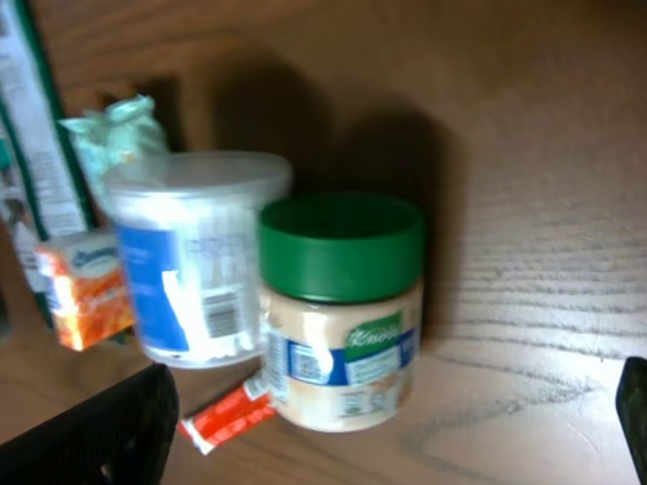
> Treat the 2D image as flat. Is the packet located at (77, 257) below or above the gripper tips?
The packet located at (77, 257) appears above the gripper tips in the 2D image.
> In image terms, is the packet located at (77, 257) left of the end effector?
yep
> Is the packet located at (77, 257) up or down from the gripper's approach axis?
It's down in the gripper's frame.
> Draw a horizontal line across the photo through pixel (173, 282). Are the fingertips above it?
Nope.
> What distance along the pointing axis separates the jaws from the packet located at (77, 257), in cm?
That'd be 17.6 centimeters.
